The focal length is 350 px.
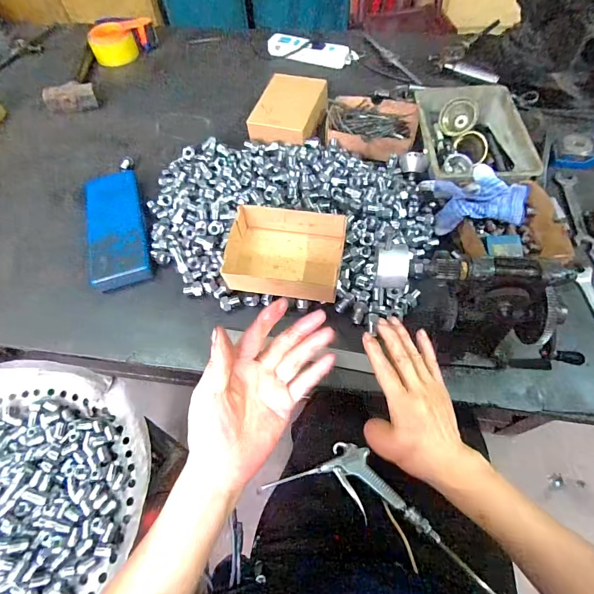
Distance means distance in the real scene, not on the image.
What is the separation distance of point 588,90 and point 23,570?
1288mm

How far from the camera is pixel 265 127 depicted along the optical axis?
0.697 meters

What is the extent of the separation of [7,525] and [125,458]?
0.479ft

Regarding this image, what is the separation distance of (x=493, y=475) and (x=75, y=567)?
47.7 cm

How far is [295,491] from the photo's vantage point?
20.65 inches

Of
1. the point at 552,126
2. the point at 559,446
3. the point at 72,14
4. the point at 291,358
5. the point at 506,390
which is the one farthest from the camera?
the point at 72,14

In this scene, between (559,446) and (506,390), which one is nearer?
(506,390)

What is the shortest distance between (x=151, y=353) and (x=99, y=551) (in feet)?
0.789

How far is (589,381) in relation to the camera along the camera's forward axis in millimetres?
467

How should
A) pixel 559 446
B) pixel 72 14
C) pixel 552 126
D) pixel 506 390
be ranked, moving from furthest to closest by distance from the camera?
pixel 72 14 > pixel 559 446 > pixel 552 126 > pixel 506 390

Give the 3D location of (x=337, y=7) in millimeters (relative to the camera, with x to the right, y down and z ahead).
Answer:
(184, -1302, 1594)

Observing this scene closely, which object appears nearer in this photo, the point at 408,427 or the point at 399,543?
the point at 408,427

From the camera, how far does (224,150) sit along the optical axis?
68.5cm

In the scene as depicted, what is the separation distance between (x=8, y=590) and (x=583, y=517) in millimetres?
1193

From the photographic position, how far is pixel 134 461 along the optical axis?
0.480m

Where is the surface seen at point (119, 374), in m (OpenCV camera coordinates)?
(-0.258, 0.113, 0.514)

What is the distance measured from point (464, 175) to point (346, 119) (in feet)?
0.844

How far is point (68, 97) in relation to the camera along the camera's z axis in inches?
31.84

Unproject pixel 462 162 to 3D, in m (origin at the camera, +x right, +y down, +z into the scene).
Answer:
(0.287, -0.234, 0.615)

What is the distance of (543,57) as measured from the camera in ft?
2.638

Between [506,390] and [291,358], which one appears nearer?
[291,358]

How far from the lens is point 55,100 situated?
0.802 m

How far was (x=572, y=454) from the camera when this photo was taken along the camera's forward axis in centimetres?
93.3
